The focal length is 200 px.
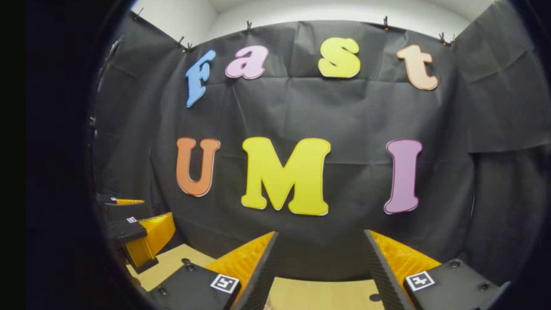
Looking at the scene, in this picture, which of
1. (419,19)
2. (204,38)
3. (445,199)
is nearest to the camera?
(445,199)

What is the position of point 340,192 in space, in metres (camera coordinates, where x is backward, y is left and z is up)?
(-0.665, -0.233, -0.158)

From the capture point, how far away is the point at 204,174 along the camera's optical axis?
0.917 metres

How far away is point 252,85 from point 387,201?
0.818m

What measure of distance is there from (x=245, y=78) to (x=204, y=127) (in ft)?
1.159

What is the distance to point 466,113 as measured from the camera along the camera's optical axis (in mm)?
602

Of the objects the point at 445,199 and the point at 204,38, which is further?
the point at 204,38

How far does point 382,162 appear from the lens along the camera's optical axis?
625 mm

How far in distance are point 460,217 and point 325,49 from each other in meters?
1.140

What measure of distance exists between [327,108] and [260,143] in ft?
1.062

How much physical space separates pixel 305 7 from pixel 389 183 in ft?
4.789

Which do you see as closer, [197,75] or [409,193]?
[409,193]

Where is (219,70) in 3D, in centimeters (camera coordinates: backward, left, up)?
(-100.8, 35.5, 54.2)

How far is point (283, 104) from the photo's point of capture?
0.806 m

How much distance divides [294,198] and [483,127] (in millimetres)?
992

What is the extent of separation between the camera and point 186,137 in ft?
3.318

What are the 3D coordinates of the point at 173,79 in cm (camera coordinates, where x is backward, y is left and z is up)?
(-114.2, 77.1, 57.7)

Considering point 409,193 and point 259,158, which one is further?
point 259,158

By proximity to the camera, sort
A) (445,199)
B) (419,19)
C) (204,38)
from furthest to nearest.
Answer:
(204,38), (419,19), (445,199)

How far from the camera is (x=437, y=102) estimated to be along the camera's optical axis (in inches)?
23.25

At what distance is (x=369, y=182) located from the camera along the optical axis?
2.054ft

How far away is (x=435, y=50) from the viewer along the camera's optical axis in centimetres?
62.3

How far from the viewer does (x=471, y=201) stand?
538 millimetres
